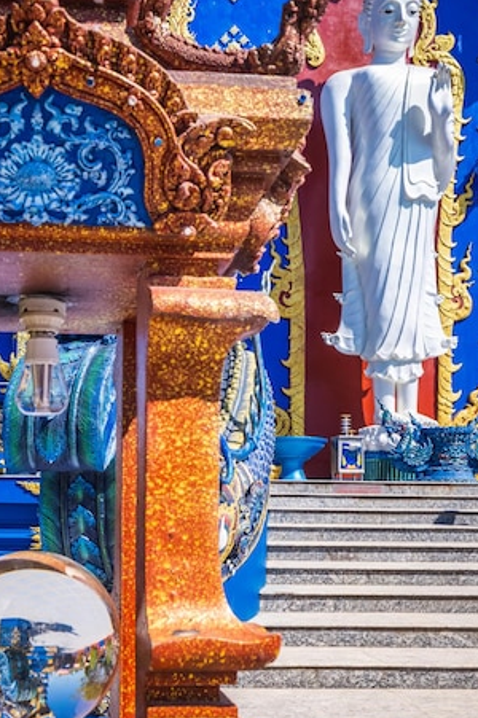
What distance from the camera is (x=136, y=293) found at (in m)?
1.79

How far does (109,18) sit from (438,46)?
8279 millimetres

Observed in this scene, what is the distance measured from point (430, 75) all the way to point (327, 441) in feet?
10.4

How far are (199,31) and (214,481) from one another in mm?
8120

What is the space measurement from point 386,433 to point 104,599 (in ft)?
21.8

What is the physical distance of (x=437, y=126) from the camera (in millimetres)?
8473

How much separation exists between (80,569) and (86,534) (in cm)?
90

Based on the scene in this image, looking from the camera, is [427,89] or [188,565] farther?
[427,89]

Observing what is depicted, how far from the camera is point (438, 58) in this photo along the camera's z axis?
9376 millimetres

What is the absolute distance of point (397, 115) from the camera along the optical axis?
28.0ft

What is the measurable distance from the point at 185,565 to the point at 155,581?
0.16 ft

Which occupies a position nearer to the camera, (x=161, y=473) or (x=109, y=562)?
(x=161, y=473)

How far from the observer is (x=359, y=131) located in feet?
28.4

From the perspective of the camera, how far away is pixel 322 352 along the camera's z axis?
8916mm

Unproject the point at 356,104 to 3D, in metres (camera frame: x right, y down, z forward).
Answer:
(0.98, -2.13, 8.64)

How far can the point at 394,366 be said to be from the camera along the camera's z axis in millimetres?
8320

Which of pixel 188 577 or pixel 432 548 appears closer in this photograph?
pixel 188 577

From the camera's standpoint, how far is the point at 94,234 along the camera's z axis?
4.97 ft

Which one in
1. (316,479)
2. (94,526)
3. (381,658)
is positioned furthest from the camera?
(316,479)

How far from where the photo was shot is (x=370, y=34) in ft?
28.9

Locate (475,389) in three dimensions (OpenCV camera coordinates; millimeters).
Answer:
(2078, 266, 9085)

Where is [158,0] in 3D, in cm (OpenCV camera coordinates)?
(-14, -60, 172)

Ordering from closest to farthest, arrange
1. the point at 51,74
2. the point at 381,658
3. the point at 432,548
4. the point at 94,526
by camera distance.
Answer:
the point at 51,74
the point at 94,526
the point at 381,658
the point at 432,548
